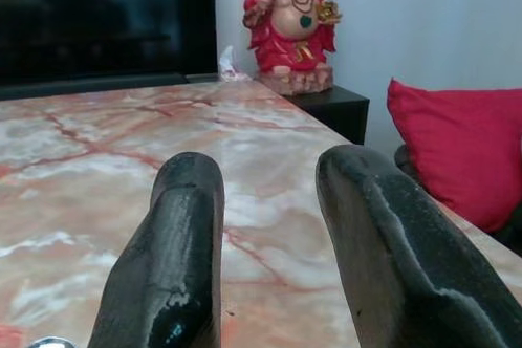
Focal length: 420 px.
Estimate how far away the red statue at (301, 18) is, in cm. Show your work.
Physical size ≈ 28.7 cm
Opposite edges: (252, 31), (337, 10)
Apparent size = √((337 - 252)² + (31 - 10)²) = 88 px
Distance = focal length · physical size / apparent size = 420 · 28.7 / 88 = 137.0 cm
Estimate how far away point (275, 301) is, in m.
0.260
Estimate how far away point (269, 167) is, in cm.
44.1
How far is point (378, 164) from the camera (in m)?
0.082
